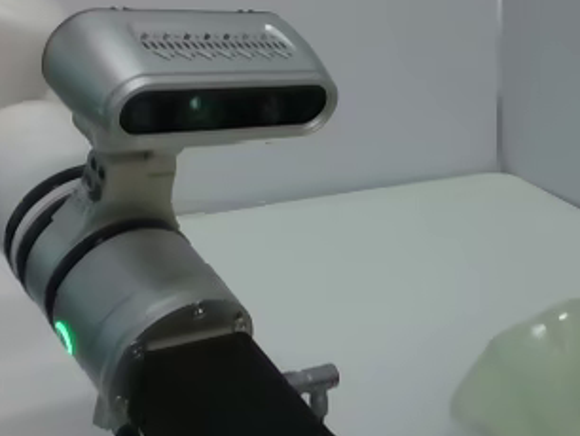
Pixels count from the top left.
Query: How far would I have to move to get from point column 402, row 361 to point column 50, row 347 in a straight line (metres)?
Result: About 0.213 metres.
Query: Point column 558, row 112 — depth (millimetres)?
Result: About 912 millimetres.
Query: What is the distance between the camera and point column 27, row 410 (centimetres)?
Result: About 63.2 centimetres.
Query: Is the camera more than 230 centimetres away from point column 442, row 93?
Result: Nope.
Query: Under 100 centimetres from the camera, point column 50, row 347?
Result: Yep.
